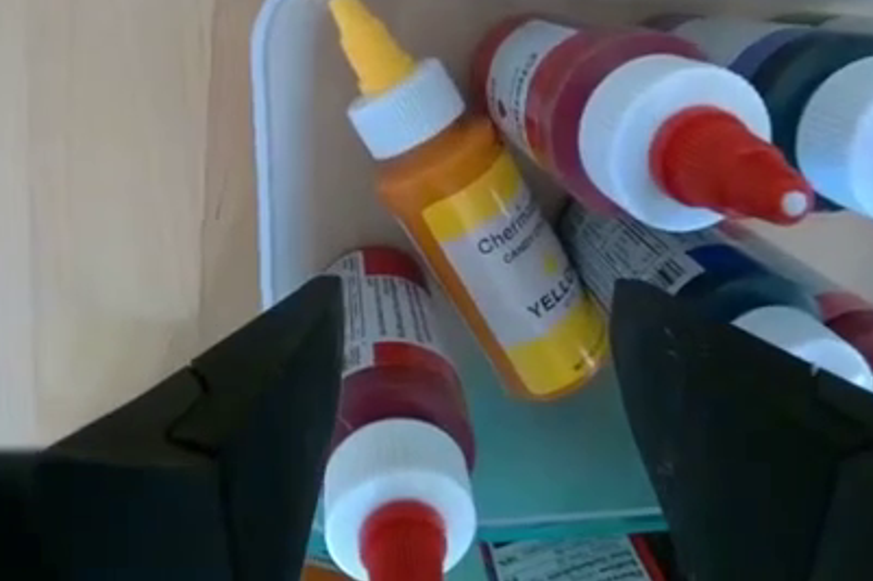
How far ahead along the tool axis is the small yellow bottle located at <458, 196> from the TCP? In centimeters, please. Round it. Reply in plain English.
The small yellow bottle located at <458, 196> is 7cm ahead.
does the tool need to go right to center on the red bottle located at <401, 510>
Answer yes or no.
no
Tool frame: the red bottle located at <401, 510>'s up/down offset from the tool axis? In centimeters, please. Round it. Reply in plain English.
It's 4cm down.
